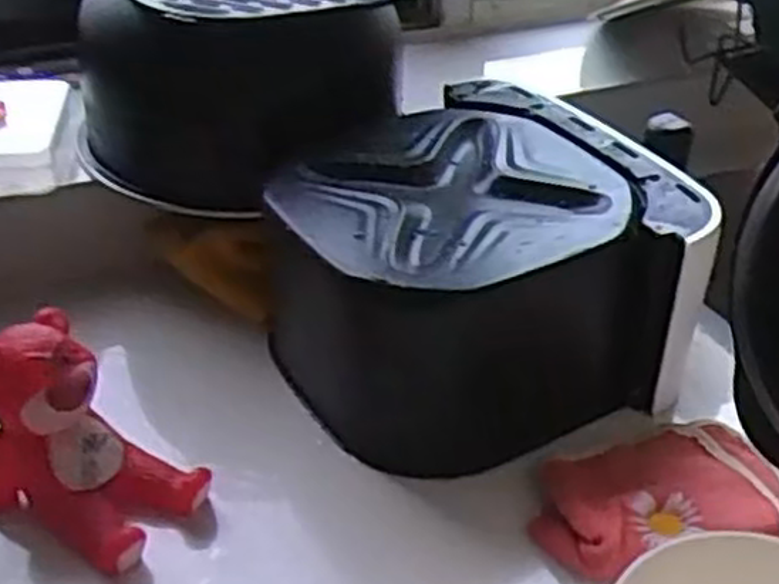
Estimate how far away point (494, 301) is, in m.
0.523
